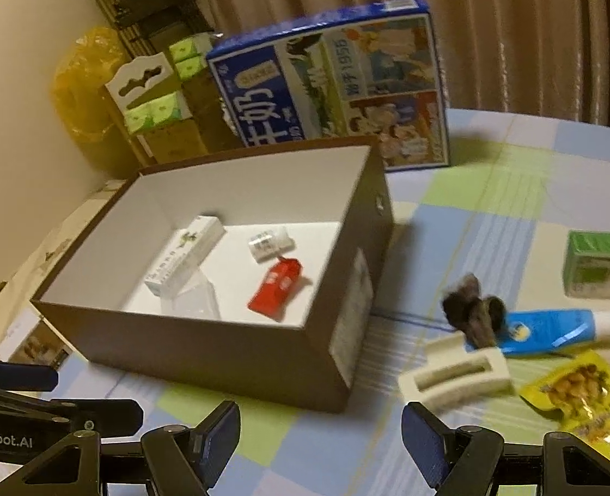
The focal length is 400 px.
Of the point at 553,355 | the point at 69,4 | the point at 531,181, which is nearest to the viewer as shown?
the point at 553,355

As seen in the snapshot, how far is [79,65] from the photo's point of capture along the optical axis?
131.4 centimetres

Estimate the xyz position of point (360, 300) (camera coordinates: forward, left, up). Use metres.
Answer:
(0.339, -0.047, -0.044)

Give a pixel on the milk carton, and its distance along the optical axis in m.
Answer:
[333,83], 0.476 m

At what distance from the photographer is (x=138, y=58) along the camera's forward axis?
4.736ft

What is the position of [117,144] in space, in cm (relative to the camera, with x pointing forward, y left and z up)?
(155.0, 77.8, 45.7)

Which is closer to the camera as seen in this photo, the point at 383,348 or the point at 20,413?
the point at 20,413

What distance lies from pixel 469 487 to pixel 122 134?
1.70 metres

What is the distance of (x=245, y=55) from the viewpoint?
46.4 cm

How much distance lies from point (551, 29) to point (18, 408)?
5.260 feet

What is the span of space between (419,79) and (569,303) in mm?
304

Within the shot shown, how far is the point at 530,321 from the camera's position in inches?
12.16

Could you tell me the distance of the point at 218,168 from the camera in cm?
49.3

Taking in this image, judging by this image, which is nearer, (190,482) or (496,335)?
(190,482)

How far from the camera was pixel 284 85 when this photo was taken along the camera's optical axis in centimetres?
48.8

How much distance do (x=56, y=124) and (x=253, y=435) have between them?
168.9 cm

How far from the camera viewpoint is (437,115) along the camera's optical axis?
47.9 centimetres

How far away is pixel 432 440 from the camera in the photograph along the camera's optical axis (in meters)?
0.09
